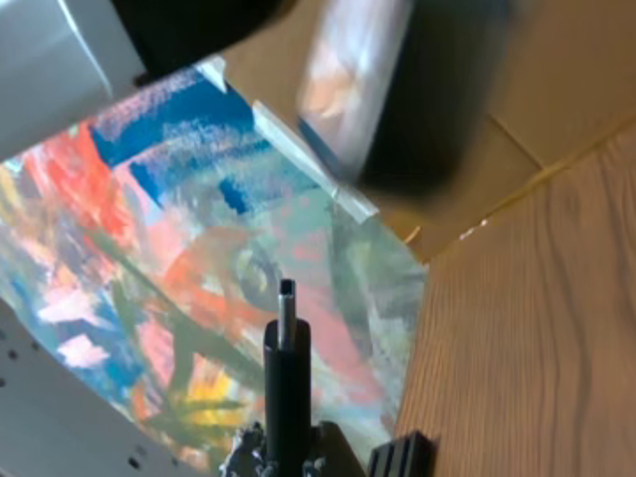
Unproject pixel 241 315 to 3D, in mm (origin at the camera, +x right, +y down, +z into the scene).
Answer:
(-144, 143, 1053)

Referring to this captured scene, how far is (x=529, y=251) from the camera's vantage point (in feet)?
2.103

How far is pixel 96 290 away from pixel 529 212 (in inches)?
33.16

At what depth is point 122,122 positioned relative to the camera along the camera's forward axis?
2.974 ft

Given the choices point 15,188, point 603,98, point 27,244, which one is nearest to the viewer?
point 603,98

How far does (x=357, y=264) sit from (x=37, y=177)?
23.94 inches

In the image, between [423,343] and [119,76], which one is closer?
[119,76]

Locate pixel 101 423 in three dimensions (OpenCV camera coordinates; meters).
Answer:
(-0.125, 0.106, 0.318)

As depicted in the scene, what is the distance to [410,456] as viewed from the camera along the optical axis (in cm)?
49.9

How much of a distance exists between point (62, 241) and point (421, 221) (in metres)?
0.704

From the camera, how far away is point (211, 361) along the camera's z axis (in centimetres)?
114.7

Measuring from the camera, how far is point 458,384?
55.9 centimetres

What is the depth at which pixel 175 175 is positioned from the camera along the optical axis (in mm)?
932

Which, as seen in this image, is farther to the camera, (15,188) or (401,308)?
(15,188)

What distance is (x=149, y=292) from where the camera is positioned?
3.606ft

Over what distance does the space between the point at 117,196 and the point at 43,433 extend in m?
0.748

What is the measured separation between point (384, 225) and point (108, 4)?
0.695m

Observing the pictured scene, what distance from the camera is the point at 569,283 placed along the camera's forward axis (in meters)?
0.541

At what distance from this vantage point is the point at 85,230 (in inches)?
41.78

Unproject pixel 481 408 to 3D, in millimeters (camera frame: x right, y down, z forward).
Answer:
(142, 149, 507)

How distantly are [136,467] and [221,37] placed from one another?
0.249 m

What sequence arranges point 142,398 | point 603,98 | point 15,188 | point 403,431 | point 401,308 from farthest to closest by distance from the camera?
point 142,398 → point 15,188 → point 401,308 → point 603,98 → point 403,431

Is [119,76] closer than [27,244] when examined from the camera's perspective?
Yes
